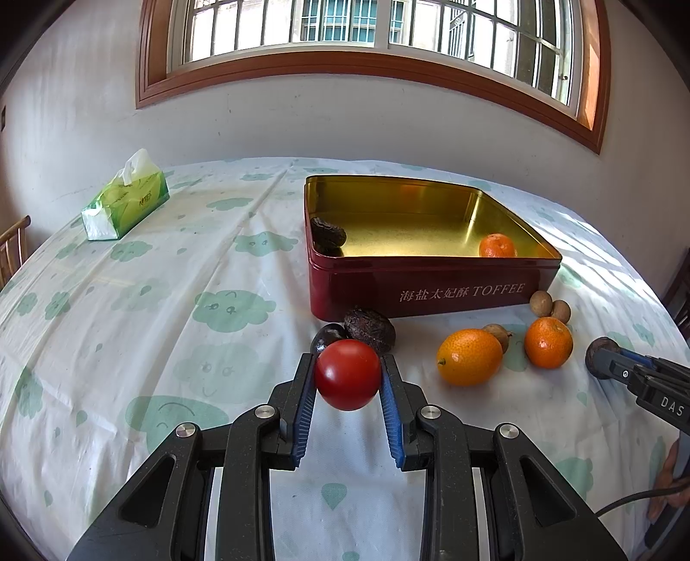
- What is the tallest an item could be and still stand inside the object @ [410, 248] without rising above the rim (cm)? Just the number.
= 4.8
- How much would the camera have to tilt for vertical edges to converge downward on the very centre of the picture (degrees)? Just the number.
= 51
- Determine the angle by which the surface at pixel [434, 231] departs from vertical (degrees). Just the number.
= 89
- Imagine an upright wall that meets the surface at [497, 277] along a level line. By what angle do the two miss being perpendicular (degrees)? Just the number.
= 88
